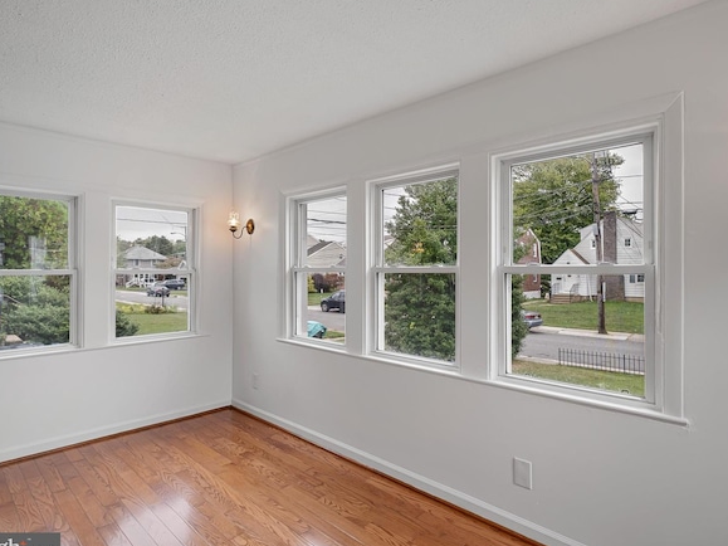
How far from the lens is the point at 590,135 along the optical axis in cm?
216

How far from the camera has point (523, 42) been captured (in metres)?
2.13

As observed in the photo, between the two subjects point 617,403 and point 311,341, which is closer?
point 617,403

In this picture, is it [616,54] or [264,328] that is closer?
[616,54]

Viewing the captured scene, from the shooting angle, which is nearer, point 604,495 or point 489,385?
point 604,495

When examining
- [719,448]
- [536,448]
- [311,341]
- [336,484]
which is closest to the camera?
[719,448]

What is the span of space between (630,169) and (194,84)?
2.45 meters

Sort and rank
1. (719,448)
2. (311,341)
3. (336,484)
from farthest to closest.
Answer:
(311,341), (336,484), (719,448)

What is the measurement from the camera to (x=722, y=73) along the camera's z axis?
1.80 m

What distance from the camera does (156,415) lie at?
4070mm

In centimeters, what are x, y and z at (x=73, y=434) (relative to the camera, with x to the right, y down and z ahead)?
(-237, 131, 360)

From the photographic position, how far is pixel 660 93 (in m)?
1.94

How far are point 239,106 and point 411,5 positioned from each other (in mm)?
1530

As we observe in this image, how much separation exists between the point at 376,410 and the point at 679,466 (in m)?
1.79

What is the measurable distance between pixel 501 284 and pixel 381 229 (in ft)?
3.49

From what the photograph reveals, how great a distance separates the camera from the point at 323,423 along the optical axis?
358 cm

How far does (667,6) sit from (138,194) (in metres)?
3.93

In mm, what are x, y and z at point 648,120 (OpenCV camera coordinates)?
(1295, -697, 1976)

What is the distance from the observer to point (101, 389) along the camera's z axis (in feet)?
12.3

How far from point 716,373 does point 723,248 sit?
52 centimetres

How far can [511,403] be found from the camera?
8.03ft

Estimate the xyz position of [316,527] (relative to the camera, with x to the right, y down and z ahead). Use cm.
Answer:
(-27, 143, 249)

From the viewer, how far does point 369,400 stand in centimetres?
322
